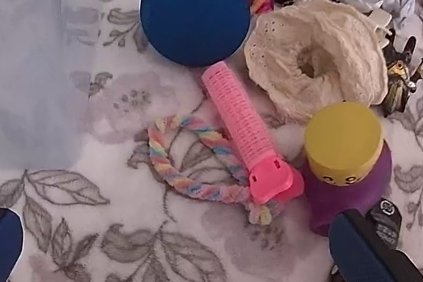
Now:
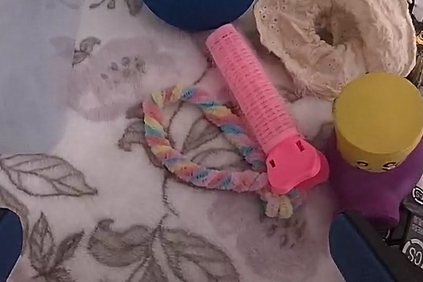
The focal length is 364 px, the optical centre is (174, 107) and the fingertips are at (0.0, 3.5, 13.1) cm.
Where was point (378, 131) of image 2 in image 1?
[340, 151]
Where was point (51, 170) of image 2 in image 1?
[71, 183]
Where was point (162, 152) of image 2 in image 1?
[163, 169]
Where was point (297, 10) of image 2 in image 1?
[282, 48]
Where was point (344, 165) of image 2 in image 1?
[316, 180]
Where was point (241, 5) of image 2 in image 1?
[233, 45]
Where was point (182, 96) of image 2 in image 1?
[181, 123]
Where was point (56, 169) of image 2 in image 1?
[75, 183]
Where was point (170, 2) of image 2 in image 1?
[172, 44]
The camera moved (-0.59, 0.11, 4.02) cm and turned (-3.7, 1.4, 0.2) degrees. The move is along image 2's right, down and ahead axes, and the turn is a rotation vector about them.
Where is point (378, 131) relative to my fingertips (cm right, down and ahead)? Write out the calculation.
In image 1: (340, 151)
Lens distortion: too large to triangulate
Depth by eye ≈ 14.1 cm
Right of the camera ≈ 9.0 cm
Down from the camera ≈ 1.0 cm
Offset = (right, down, depth) − fingertips = (9.0, 1.0, 14.1) − (0.0, 3.5, 13.1) = (9.0, -2.5, 1.0) cm
Between the fingers? no
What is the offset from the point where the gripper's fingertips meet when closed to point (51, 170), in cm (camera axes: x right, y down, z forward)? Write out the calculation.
In image 1: (71, 183)
Lens distortion: small
With the camera's turn undone = (71, 183) rotated by (3.7, -1.4, -0.2) degrees = (63, 160)
Parallax in x = 63 − 51 = 12 px
Pixels from centre = 63 − 174 = -111 px
Depth = (focal length × move right − pixels from centre × move ahead) / parallax = (364 × (-0.59) − (-111) × 4.02) / 12 = (-214.76 − (-446.22)) / 12 = 231.46 / 12 = 19.3 cm
Right of the camera ≈ -6.8 cm
Down from the camera ≈ 3.5 cm
Offset = (right, down, depth) − fingertips = (-6.8, 3.5, 19.3) − (0.0, 3.5, 13.1) = (-6.8, 0.0, 6.2) cm
Between the fingers? no
